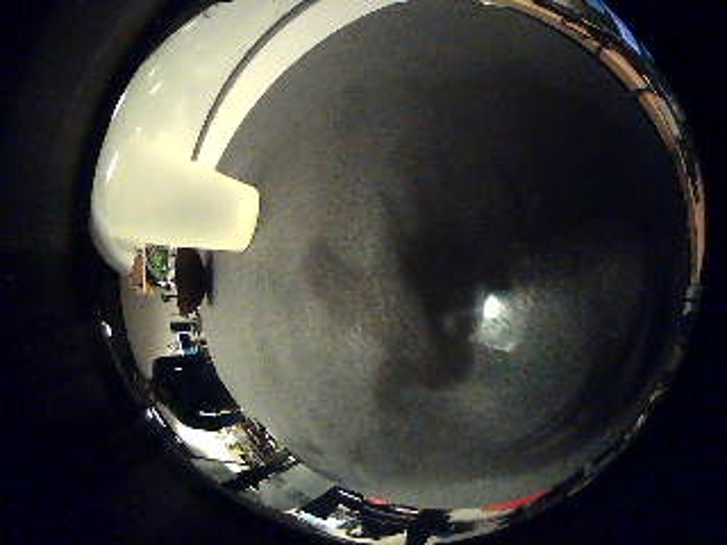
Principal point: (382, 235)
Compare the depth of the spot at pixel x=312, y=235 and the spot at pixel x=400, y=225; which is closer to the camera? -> spot at pixel x=400, y=225
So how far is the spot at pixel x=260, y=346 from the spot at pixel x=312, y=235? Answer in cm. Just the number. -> 14.2
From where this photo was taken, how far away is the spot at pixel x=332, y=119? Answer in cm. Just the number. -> 13.9
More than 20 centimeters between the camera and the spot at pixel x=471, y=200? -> no
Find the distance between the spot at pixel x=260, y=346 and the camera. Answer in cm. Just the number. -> 12.5
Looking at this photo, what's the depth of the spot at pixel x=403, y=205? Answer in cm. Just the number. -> 9.3
